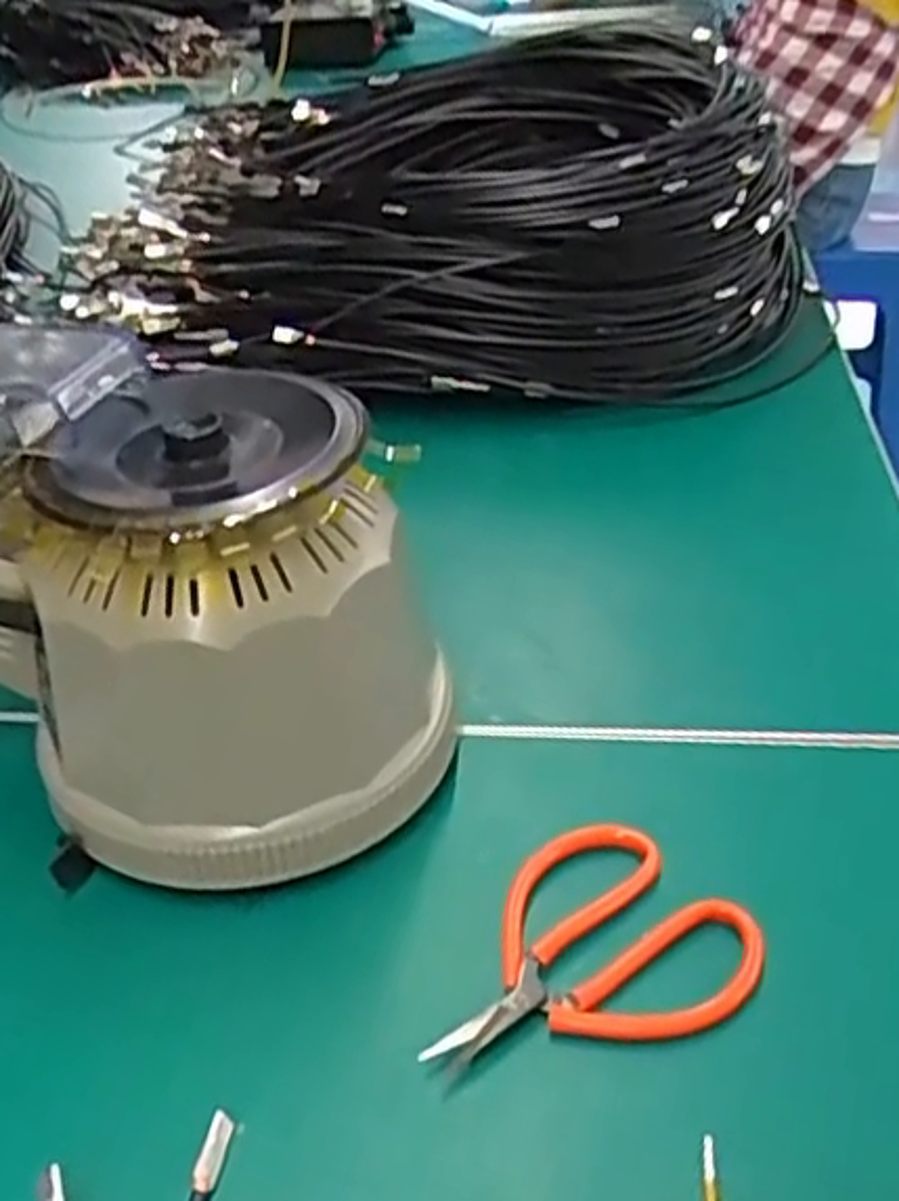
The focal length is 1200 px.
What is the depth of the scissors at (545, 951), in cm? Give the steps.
Edges: (420, 1053), (751, 999)
Actual span parallel to the image plane ~ 10.8 cm
Span in pixels = sqrt((751 - 420)**2 + (1053 - 999)**2) = 335 px
Distance = focal length * actual span / span in pixels = 1200 * 10.8 / 335 = 38.7 cm
